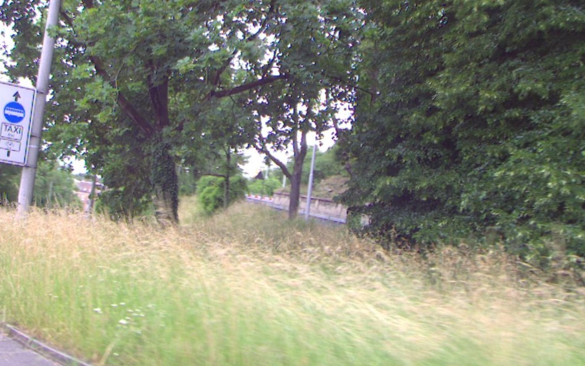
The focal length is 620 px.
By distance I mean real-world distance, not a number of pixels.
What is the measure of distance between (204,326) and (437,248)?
7332 mm

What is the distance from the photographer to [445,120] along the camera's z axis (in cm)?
1340

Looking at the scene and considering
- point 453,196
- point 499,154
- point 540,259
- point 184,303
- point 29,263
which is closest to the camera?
point 184,303

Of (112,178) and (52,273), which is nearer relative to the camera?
(52,273)

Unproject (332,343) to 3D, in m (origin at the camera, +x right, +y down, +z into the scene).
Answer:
(0.29, 1.13, 4.50)

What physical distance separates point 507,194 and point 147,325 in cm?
844

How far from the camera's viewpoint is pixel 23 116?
13.8 metres

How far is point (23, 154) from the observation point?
1381cm

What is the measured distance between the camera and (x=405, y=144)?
14267mm

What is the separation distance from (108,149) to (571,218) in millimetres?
17189

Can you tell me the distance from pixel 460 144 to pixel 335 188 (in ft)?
184

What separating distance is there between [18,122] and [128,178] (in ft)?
27.0

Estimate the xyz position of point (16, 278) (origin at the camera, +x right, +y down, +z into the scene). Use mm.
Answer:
(-3362, 1101, 7126)

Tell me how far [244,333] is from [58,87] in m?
15.1

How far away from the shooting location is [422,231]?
12377 millimetres

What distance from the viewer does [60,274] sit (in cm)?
627

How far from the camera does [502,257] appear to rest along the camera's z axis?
936cm

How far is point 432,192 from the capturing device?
44.3ft

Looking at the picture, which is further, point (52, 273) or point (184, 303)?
point (52, 273)

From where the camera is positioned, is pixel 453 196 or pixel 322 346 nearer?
pixel 322 346

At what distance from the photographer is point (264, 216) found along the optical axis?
44.3 metres

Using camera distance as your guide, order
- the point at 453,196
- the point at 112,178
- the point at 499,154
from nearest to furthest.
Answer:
the point at 499,154 → the point at 453,196 → the point at 112,178

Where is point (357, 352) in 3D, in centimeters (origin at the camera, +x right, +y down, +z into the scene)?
(54, 136, 516)
